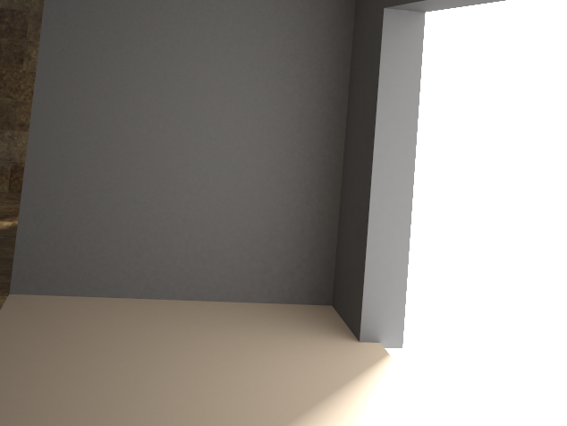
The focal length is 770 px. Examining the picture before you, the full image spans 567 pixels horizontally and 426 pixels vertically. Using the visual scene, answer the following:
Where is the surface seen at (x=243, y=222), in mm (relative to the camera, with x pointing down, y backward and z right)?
(62, -6000, -295)

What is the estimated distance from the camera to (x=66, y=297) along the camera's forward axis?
5843mm

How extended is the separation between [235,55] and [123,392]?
2.46m

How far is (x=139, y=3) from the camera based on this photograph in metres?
5.54

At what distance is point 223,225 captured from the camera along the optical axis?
19.6ft

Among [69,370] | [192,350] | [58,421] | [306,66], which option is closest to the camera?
[58,421]

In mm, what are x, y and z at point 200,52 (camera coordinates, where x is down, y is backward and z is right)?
(-1158, -5695, -619)

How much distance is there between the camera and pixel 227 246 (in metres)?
6.01

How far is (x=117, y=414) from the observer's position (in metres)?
4.19

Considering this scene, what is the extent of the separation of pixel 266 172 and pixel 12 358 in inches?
84.3

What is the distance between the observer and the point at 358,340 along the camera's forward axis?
555 centimetres

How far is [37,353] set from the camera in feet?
15.8

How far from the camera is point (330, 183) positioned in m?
6.06

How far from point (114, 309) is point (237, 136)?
56.7 inches

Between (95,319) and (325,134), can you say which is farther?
(325,134)

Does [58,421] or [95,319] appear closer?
[58,421]

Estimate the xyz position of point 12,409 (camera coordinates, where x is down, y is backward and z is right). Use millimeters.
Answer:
(902, -4138, -1301)

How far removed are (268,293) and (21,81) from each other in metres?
4.71

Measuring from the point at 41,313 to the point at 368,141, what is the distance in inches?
96.1

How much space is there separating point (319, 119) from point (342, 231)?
2.73 ft

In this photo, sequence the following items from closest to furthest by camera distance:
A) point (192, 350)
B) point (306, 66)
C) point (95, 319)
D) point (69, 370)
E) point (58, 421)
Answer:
1. point (58, 421)
2. point (69, 370)
3. point (192, 350)
4. point (95, 319)
5. point (306, 66)

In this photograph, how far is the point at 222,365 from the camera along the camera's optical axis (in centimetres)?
492

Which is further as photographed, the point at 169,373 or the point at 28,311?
the point at 28,311
